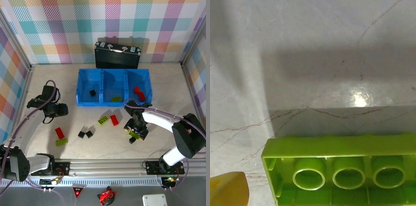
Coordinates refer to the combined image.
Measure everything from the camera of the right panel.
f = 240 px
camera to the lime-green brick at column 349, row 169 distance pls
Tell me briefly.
It's 9.7 cm away.

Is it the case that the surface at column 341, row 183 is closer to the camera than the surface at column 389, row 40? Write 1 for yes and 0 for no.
0

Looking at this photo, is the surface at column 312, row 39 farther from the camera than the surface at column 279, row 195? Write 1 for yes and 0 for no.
0

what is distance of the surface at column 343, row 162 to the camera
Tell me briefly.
9.2 cm or so.

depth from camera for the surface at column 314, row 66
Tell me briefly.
The surface at column 314, row 66 sits about 8.3 cm away.

